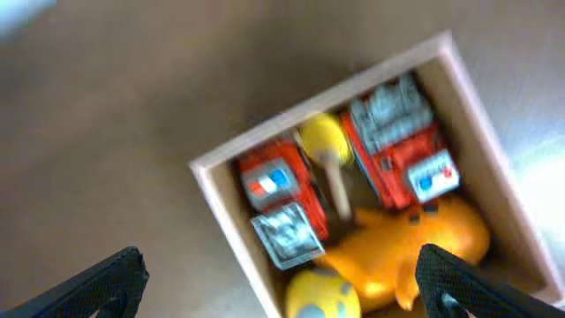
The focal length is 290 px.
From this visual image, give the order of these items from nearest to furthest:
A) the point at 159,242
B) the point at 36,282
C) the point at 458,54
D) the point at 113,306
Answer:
the point at 113,306 < the point at 458,54 < the point at 159,242 < the point at 36,282

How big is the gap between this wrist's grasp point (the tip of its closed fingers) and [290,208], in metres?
0.13

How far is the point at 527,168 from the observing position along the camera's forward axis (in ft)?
0.90

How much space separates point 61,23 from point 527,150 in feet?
1.69

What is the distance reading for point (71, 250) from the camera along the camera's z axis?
34.7 cm

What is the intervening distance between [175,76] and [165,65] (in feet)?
0.05

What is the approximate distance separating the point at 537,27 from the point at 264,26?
25.8 centimetres

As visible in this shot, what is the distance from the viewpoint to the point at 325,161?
0.27 metres

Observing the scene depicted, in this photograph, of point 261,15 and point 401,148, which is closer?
point 401,148

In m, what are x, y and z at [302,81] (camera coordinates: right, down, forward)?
(0.020, -0.080, 0.296)

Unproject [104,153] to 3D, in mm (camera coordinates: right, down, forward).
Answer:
(-208, -7, 331)

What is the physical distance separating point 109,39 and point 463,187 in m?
0.40

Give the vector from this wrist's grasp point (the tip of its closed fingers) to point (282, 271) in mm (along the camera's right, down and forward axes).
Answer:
(0, 66, 159)

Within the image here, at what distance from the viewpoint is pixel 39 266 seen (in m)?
0.35

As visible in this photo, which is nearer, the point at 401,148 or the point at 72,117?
the point at 401,148

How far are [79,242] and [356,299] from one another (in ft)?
1.08

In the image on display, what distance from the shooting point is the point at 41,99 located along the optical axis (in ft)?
1.10

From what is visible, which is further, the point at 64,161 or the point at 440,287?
the point at 64,161

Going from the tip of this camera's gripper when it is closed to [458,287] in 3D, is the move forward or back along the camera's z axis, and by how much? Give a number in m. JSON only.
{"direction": "back", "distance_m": 0.021}

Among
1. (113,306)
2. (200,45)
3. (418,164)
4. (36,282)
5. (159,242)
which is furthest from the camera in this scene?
(36,282)

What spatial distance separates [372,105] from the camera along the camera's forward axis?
227mm

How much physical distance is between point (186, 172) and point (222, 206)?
0.13 metres

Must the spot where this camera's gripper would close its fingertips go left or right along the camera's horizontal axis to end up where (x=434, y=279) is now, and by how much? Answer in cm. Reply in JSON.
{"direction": "right", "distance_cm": 4.6}

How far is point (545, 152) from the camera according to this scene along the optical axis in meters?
0.27

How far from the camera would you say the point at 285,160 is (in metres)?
0.25

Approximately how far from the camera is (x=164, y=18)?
0.31 metres

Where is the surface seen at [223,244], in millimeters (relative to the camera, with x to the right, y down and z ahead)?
(-67, 95, 321)
